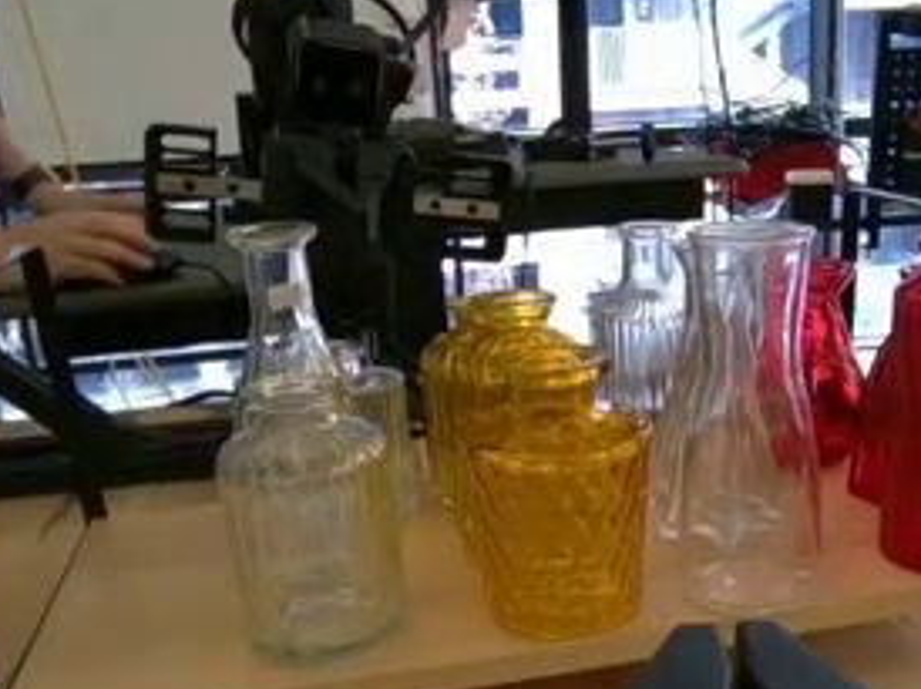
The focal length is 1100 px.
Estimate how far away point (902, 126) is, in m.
2.46
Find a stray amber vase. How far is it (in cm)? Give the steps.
Position in the image: (559, 478)
Edge pixels: (561, 357), (561, 636)
Size in the image = 636 - 357 = 279 px
True size ≈ 10.6 cm
Depth = focal length × true size / size in the image = 1100 × 10.6 / 279 = 41.8 cm
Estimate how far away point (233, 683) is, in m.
0.39
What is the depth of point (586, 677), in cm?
46.8
